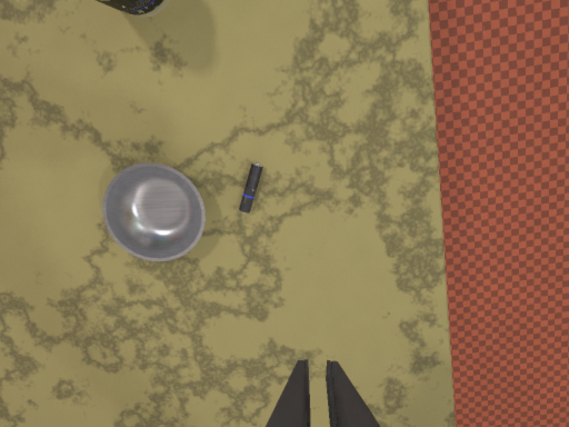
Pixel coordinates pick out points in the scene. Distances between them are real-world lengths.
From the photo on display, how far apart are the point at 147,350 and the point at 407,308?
0.27 meters

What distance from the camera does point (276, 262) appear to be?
403 mm

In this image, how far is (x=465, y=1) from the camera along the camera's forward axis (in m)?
1.04

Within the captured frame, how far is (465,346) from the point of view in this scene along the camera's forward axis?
132.6cm

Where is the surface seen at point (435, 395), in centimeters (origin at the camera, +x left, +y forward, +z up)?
(-15.7, 44.3, -19.0)

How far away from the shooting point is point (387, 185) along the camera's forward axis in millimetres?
379

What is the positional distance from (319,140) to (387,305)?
6.83 inches

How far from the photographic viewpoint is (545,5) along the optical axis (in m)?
1.04

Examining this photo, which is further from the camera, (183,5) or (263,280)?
(263,280)

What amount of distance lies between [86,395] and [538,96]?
3.927ft

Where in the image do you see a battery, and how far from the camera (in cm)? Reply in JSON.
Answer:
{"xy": [250, 187], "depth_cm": 37.1}

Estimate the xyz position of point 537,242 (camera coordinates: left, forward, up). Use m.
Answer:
(-0.727, 1.222, -0.085)

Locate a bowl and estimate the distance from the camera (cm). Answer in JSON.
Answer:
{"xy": [153, 211], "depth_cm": 38.6}

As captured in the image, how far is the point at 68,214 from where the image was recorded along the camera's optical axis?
0.39 meters

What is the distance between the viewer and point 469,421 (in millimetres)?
1409

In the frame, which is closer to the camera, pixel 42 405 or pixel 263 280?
pixel 263 280

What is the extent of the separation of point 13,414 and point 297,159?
1.356 ft

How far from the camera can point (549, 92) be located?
1102 mm

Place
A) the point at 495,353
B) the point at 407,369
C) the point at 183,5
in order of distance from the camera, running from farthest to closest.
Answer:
the point at 495,353
the point at 407,369
the point at 183,5
